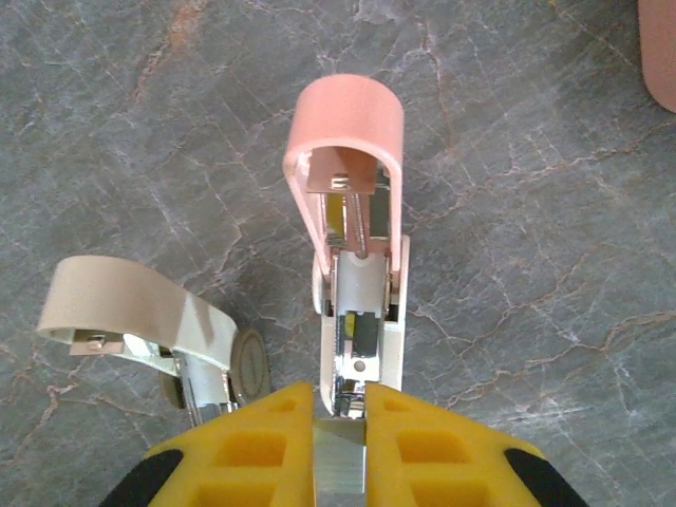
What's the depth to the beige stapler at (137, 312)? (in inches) Roughly 3.4 inches.
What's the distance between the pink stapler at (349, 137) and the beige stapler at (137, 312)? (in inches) The distance is about 2.3 inches.
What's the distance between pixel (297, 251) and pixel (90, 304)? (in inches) Roughly 2.9 inches in a straight line.
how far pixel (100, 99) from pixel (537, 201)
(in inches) Straight line: 6.2 inches.
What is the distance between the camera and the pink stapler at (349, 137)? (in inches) Approximately 2.7 inches.
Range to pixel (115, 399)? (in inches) Its depth is about 6.4 inches.
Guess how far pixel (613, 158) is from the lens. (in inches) I'd estimate 5.0 inches.
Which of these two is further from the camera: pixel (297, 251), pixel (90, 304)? That's pixel (297, 251).
